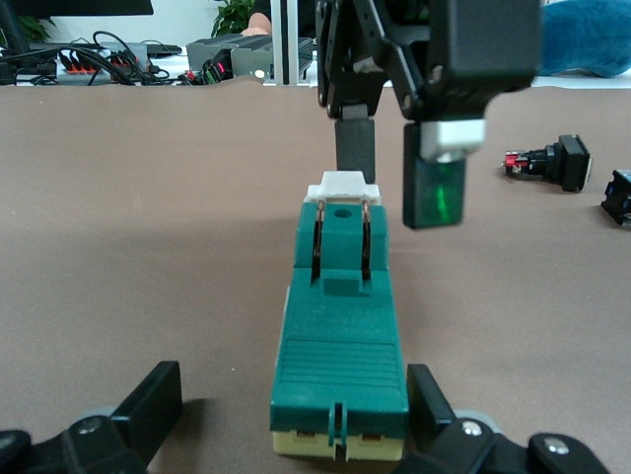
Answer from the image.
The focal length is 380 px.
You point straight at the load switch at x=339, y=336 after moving 1 inch right and 1 inch up.
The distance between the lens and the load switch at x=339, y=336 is 5 inches.
